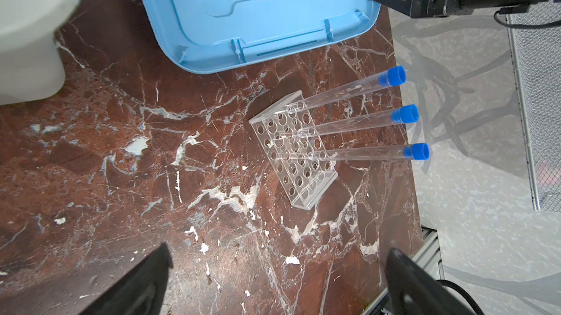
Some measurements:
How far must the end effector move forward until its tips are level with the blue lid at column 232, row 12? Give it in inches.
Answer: 7.3
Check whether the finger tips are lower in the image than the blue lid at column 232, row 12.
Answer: Yes.
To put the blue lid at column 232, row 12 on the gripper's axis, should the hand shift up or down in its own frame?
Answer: up
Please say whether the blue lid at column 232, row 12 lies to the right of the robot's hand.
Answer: No.
